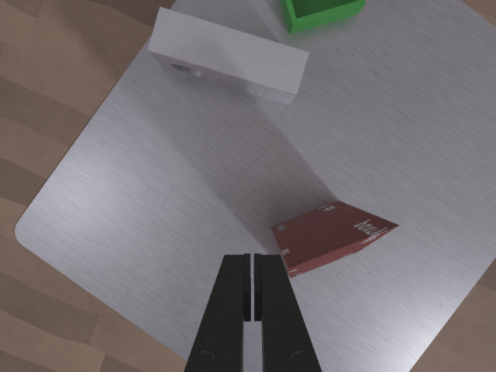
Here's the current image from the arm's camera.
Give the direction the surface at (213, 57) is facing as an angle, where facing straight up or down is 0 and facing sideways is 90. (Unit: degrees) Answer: 0 degrees
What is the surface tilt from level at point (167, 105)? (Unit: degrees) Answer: 0 degrees
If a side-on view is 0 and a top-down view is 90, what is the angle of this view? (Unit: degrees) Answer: 87 degrees
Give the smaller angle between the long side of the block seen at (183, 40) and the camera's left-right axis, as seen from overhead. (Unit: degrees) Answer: 16 degrees
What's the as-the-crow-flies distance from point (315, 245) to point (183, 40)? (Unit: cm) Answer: 14.0 centimeters
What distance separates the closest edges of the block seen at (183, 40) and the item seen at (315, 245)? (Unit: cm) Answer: 7.4 centimeters
